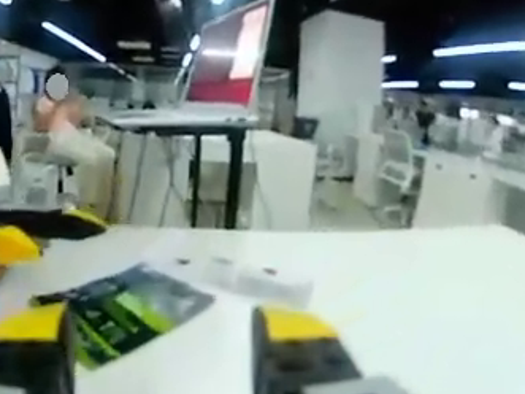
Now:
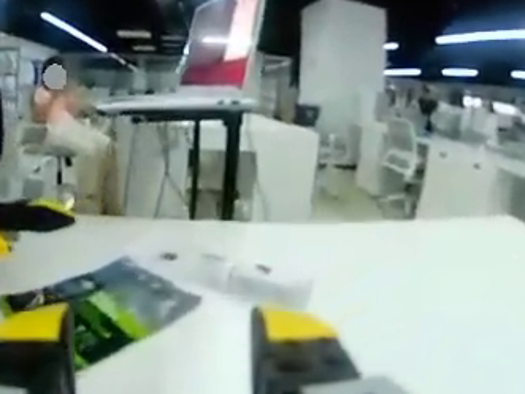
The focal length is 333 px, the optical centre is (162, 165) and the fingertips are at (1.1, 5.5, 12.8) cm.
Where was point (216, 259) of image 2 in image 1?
[226, 263]
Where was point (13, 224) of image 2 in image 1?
[46, 231]
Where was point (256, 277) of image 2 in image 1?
[264, 279]
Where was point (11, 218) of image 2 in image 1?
[44, 225]
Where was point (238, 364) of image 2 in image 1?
[240, 364]
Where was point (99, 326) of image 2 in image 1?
[126, 322]
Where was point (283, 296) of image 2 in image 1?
[286, 296]
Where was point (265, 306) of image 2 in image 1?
[268, 306]
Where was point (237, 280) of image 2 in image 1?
[246, 281]
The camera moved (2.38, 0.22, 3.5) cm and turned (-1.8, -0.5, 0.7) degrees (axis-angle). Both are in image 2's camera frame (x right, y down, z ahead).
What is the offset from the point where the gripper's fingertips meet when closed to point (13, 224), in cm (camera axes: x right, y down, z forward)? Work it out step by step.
Match in image 1: (46, 231)
Lens distortion: too large to triangulate
Depth by eye ≈ 27.9 cm
Right of the camera ≈ -13.5 cm
Down from the camera ≈ 5.4 cm
Offset = (right, down, depth) - fingertips = (-13.5, 5.4, 27.9) - (1.1, 5.5, 12.8) = (-14.6, -0.1, 15.1) cm
Between the fingers? no
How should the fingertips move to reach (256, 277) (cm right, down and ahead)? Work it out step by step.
Match in image 1: (264, 279)
Lens distortion: too large to triangulate
Depth by eye ≈ 30.0 cm
Right of the camera ≈ 9.1 cm
Down from the camera ≈ 10.7 cm
Offset = (right, down, depth) - fingertips = (9.1, 10.7, 30.0) - (1.1, 5.5, 12.8) = (8.0, 5.2, 17.2) cm
Between the fingers? no
